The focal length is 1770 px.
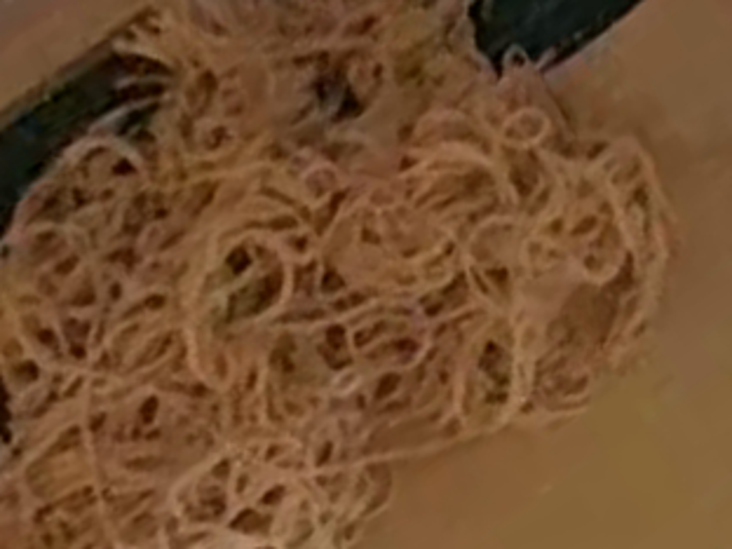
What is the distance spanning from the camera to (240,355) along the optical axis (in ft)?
2.04

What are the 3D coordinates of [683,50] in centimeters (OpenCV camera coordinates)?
(12.6, -8.9, 69.8)

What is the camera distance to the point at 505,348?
643mm

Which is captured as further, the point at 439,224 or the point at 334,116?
the point at 334,116

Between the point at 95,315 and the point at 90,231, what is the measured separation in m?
0.04

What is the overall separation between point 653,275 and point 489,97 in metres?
0.09

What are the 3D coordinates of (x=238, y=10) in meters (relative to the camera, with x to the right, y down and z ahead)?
(-0.053, -0.110, 0.755)

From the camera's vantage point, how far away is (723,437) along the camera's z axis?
0.67 meters

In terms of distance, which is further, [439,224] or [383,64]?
[383,64]

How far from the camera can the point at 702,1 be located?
705 millimetres

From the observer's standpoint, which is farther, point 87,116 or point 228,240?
point 87,116

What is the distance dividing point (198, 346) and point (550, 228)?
0.431 feet

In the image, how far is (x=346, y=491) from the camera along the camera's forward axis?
0.64 m

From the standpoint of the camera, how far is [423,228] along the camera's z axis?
64.2 cm

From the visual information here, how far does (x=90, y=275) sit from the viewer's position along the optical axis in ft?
2.19

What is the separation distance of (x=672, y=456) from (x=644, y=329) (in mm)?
53

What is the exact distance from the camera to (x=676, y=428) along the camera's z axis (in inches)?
26.51

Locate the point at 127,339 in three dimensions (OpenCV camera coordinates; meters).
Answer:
(-0.084, 0.023, 0.646)

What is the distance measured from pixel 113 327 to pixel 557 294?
16.0 centimetres

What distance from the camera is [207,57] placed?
2.457 feet

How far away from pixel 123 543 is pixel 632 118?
0.26 m
